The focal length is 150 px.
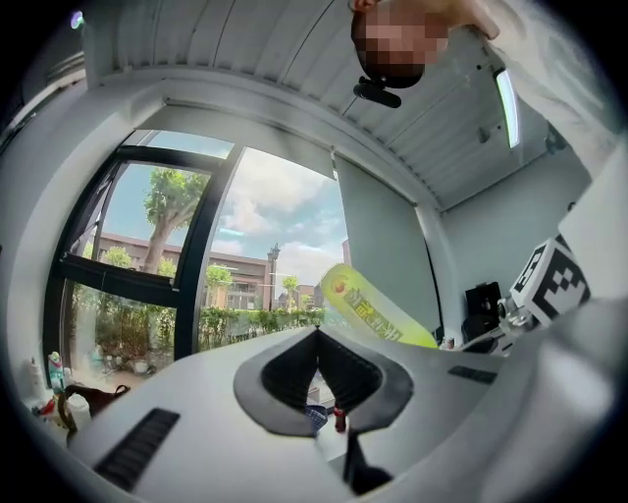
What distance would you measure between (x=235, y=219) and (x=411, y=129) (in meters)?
2.159

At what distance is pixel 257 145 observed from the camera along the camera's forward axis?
0.911 metres

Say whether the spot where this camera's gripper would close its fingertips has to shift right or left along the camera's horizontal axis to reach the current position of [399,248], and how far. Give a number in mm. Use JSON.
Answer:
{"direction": "right", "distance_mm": 856}

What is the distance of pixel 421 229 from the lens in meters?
2.014

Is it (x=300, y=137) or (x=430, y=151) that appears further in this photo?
(x=430, y=151)

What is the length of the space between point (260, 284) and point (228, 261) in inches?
7.83

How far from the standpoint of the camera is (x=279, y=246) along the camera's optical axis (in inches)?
32.60

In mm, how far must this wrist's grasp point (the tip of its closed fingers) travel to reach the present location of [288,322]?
720

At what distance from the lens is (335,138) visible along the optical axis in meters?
1.285

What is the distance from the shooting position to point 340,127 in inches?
48.72

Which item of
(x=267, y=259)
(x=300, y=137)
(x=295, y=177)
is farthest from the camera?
(x=300, y=137)

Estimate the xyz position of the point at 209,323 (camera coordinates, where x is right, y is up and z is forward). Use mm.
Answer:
(-486, -328, 565)

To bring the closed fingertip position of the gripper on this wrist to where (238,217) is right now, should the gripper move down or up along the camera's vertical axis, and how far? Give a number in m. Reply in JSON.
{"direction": "up", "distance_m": 0.250}

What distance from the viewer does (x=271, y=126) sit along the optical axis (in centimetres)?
107.4

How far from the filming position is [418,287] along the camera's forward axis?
1352 millimetres

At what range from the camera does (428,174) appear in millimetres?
1885

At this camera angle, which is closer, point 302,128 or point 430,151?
point 302,128

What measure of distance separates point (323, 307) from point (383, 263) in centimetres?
61.9

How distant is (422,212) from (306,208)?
83.39 inches

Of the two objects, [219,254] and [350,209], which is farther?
[350,209]

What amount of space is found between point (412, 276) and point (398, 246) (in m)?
0.346

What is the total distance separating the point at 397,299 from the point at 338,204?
0.911m

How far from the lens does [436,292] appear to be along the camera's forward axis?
163.4 cm

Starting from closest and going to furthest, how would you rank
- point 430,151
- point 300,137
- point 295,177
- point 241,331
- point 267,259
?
point 241,331, point 267,259, point 295,177, point 300,137, point 430,151

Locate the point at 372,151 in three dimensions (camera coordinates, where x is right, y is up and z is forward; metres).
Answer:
(0.689, 1.205, 1.494)

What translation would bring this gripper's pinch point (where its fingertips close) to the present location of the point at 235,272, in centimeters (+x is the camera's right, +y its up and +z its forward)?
(-39.8, -4.4, 57.4)

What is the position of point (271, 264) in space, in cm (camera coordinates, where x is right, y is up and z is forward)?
(-23.2, -6.4, 78.0)
